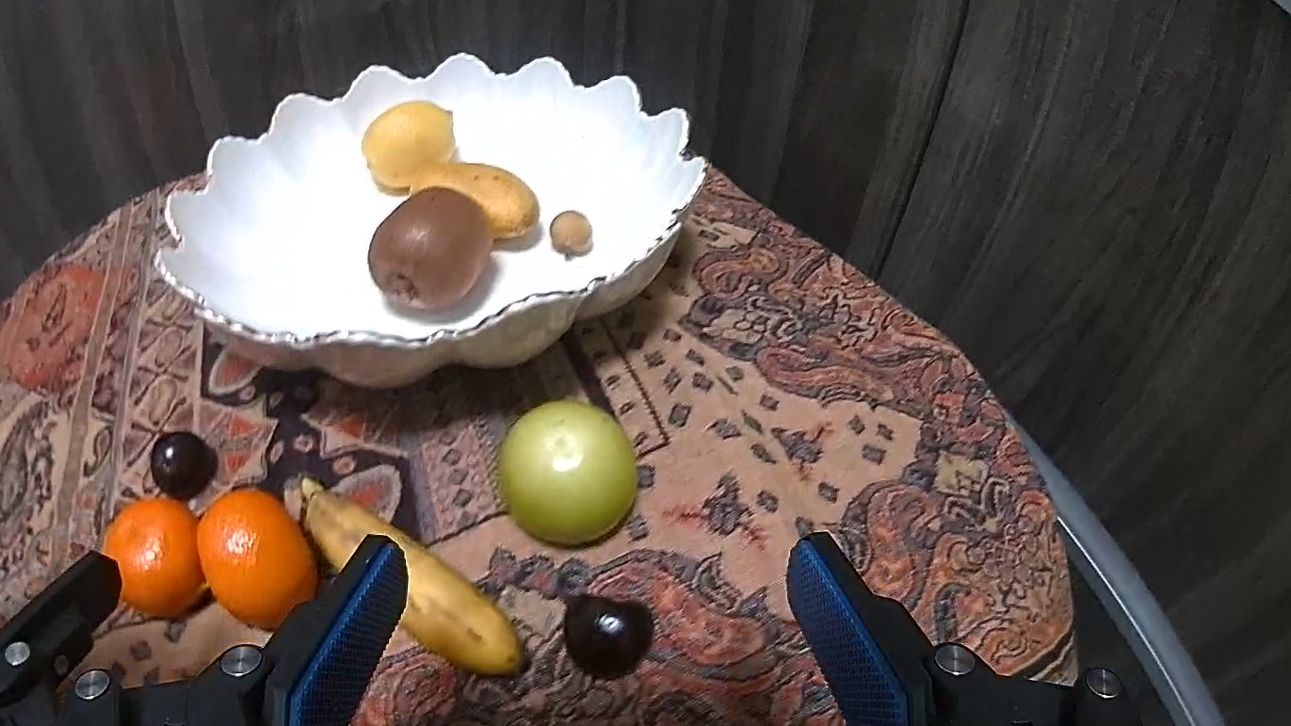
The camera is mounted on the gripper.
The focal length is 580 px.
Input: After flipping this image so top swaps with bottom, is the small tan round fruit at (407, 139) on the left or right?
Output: left
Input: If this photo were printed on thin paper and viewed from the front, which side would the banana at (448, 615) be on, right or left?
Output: left
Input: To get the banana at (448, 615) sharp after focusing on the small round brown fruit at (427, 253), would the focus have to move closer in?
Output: yes
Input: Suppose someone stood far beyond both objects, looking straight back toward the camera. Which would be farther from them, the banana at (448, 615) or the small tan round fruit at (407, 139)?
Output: the banana
